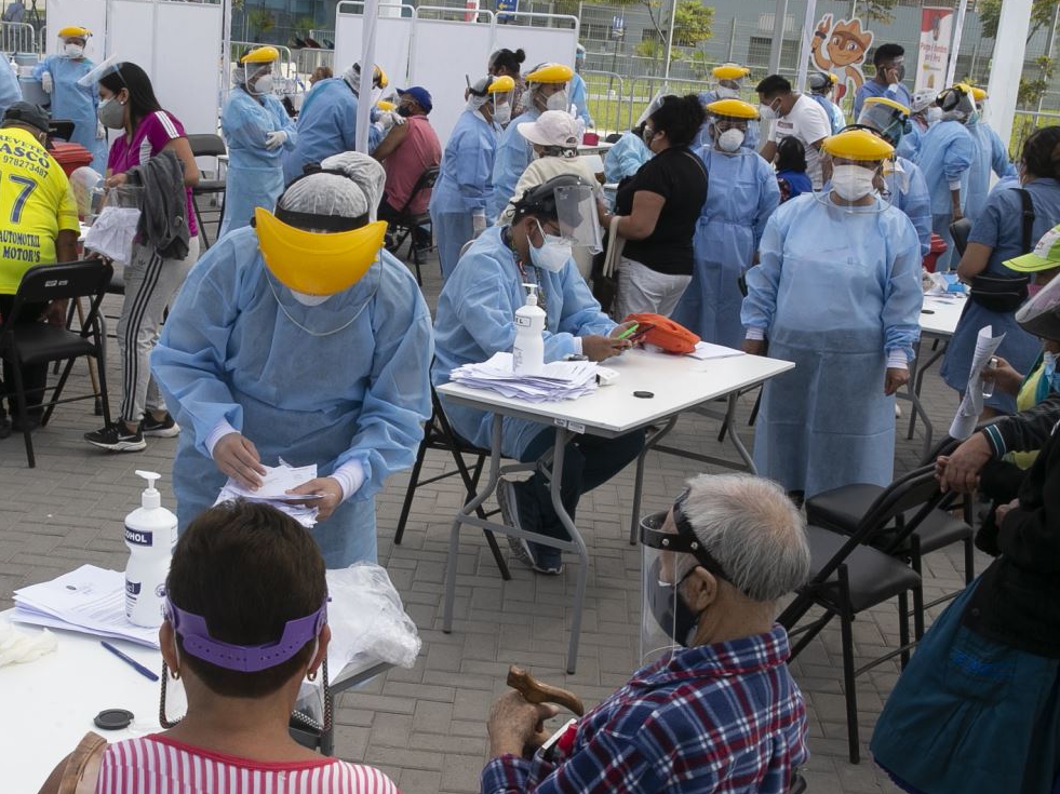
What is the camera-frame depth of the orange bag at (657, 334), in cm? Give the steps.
Edges: (624, 320), (699, 342)
True span across the view ≈ 32.0 cm
Apparent span = √((699 - 624)² + (342 - 320)²) = 78 px
Focal length ≈ 1400 px
Distance = focal length × true span / apparent span = 1400 × 32.0 / 78 = 574.4 cm
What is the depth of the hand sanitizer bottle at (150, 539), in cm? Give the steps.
Edges: (151, 471), (151, 628)
True span across the view ≈ 31.2 cm
Apparent span = 628 - 471 = 157 px
Distance = focal length × true span / apparent span = 1400 × 31.2 / 157 = 278.2 cm
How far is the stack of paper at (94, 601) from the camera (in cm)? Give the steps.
Edges: (12, 597), (157, 627)
True span across the view ≈ 30.5 cm
Apparent span = √((157 - 12)² + (627 - 597)²) = 148 px
Distance = focal length × true span / apparent span = 1400 × 30.5 / 148 = 288.5 cm
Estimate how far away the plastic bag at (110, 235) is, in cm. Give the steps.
Edges: (128, 206), (116, 264)
True span across the view ≈ 27.3 cm
Apparent span = √((128 - 116)² + (264 - 206)²) = 59 px
Distance = focal length × true span / apparent span = 1400 × 27.3 / 59 = 647.8 cm
